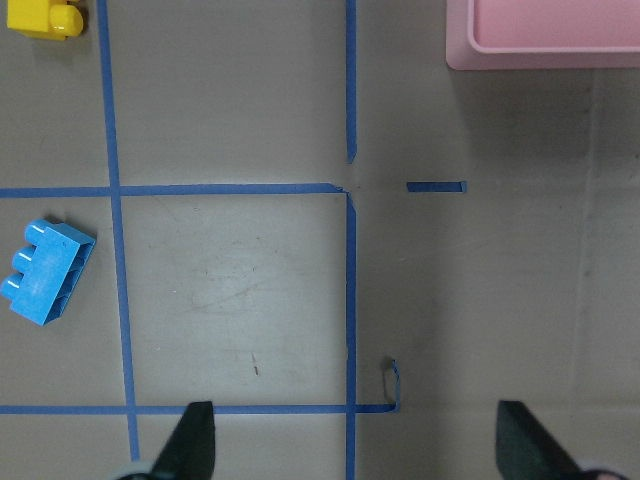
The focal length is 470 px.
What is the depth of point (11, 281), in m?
0.47
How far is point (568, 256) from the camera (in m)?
0.49
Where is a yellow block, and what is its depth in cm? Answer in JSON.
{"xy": [40, 17], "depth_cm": 42.6}
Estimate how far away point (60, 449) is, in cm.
54.4
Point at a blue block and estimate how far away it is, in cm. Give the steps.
Pixel: (45, 272)
Opposite edges: (24, 316), (66, 223)
Span in the image = √((66 - 24)² + (316 - 223)²) = 102 px
Physical span ≈ 10.4 cm
Distance = focal length × physical span / span in the image = 470 × 10.4 / 102 = 47.9 cm
